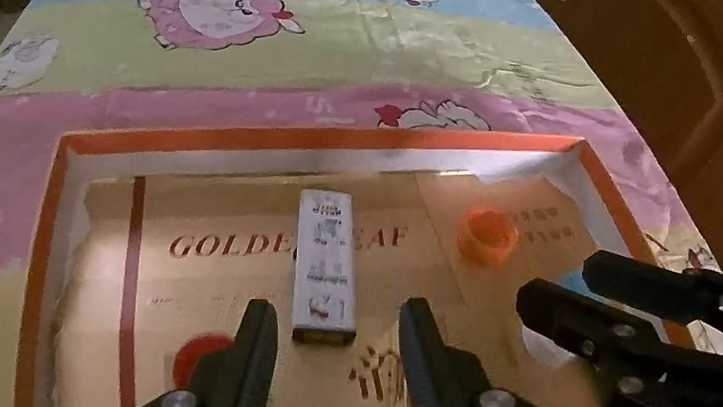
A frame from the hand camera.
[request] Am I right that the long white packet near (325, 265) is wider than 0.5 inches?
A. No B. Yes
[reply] B.
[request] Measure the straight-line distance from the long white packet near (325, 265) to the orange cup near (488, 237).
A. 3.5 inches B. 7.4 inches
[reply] A.
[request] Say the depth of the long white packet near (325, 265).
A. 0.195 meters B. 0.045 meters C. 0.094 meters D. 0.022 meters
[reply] A.
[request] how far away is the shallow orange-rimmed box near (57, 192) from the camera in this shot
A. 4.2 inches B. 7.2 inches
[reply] B.
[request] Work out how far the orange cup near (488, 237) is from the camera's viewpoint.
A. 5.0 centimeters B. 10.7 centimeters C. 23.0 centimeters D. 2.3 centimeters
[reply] C.
